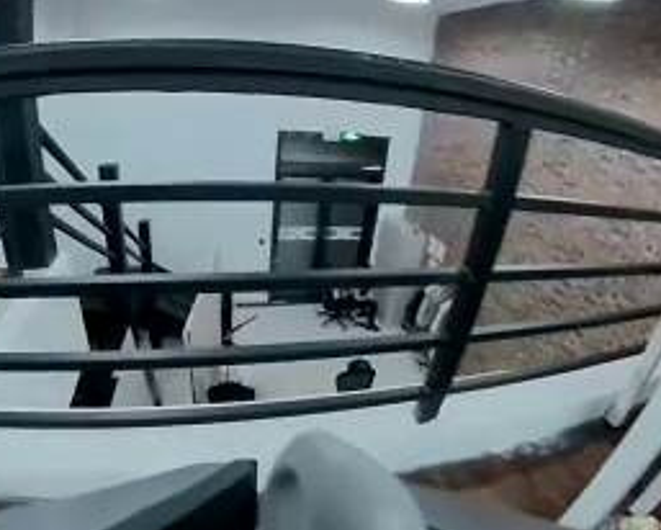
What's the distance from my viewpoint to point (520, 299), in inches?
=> 176.7 in, roughly.
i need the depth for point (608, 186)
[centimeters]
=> Close to 336.2 cm.
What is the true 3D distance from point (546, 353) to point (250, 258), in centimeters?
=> That's roughly 463.7 cm.
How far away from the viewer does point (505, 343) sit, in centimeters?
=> 471.0 cm, roughly.
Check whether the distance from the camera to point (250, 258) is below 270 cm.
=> No
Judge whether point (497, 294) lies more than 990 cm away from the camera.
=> No
